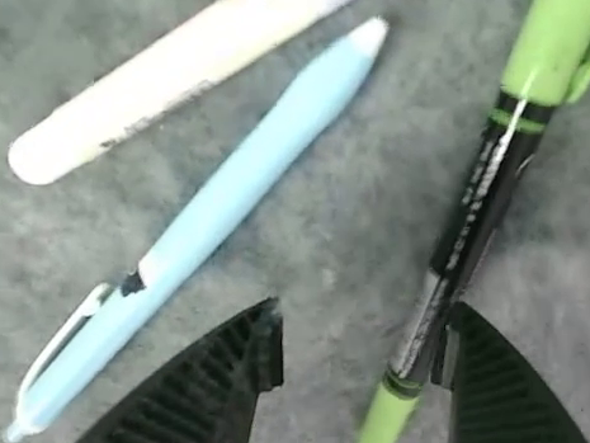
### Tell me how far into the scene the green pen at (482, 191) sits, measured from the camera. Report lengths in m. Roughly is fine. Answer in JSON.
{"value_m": 0.11}

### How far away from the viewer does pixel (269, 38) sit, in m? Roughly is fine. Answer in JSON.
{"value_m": 0.11}

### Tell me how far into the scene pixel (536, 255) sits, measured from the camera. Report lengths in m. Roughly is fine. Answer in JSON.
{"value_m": 0.13}

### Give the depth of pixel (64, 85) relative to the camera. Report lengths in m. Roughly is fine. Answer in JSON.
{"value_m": 0.12}

